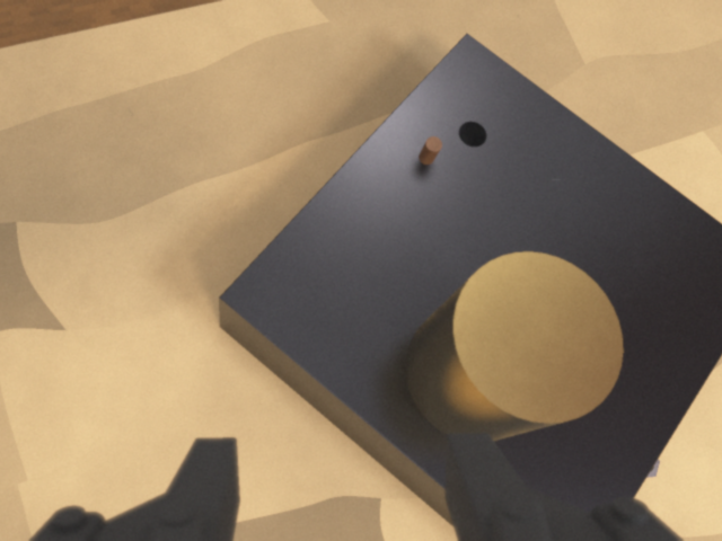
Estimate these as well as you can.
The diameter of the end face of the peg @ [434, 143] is 0.007 metres.
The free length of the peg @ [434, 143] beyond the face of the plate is 0.012 metres.
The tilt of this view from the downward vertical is 21°.
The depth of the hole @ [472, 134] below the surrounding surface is 0.010 metres.
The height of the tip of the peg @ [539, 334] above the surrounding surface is 0.064 metres.
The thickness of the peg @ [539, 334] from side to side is 0.055 metres.
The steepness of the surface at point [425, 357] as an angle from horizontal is 90°.
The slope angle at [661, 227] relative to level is 0°.
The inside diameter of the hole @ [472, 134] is 0.013 metres.
